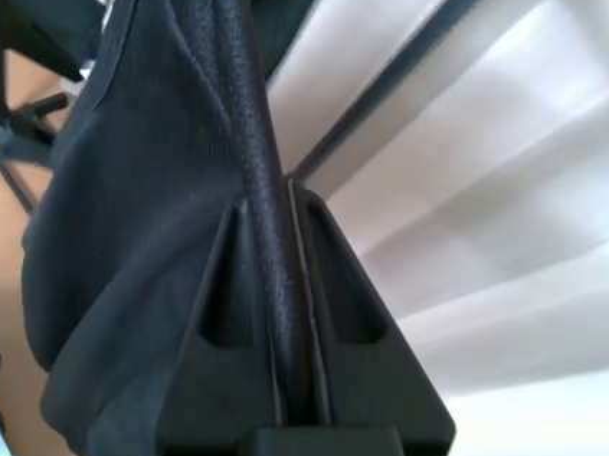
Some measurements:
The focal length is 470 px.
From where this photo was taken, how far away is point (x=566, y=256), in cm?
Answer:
Maybe 52.0 centimeters.
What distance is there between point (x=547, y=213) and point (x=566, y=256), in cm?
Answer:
Close to 5.0 centimeters.
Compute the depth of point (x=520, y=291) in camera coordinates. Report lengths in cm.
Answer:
58.4 centimeters.
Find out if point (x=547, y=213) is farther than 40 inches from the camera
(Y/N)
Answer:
N
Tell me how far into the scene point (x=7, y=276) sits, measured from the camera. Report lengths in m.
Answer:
Roughly 1.051 meters.
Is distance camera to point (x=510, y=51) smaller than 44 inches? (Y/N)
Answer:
Y
